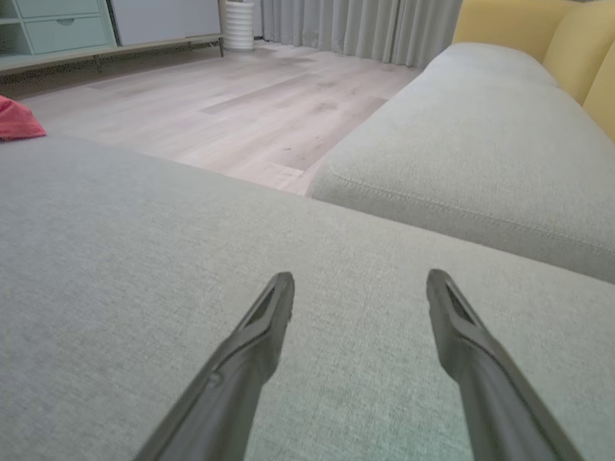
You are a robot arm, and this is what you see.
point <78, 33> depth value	1.9 m
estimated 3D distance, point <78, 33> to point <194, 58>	1.0 m
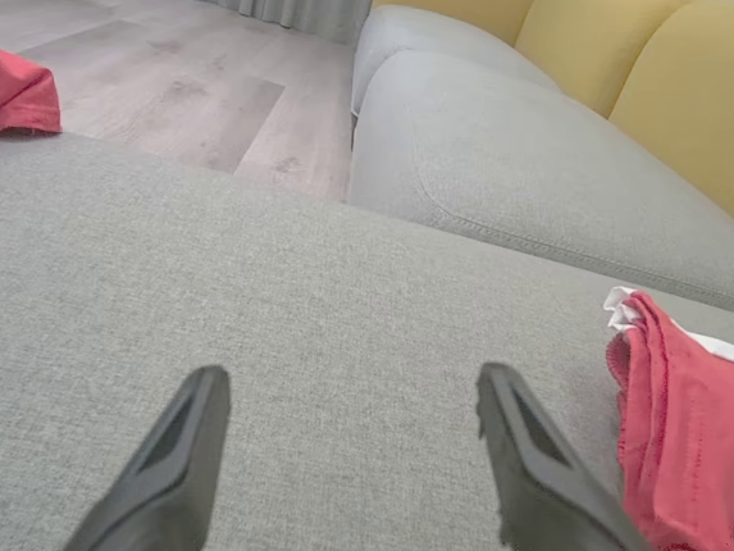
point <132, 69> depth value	2.0 m
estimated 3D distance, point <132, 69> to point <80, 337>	2.0 m
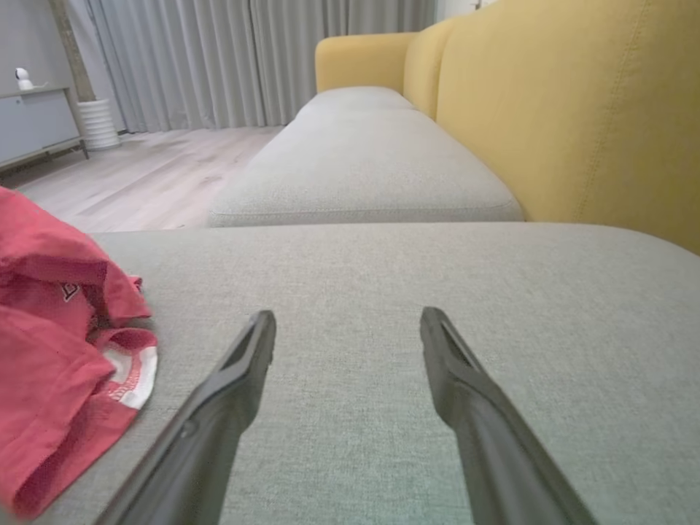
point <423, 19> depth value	3.3 m
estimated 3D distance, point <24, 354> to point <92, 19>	4.4 m
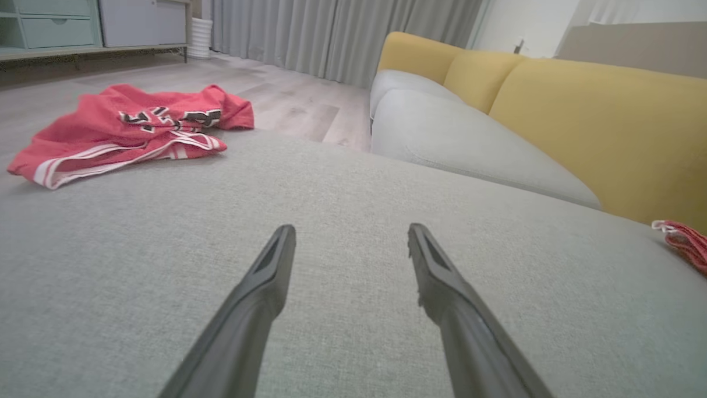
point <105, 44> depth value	1.7 m
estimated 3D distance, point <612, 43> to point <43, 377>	1.9 m
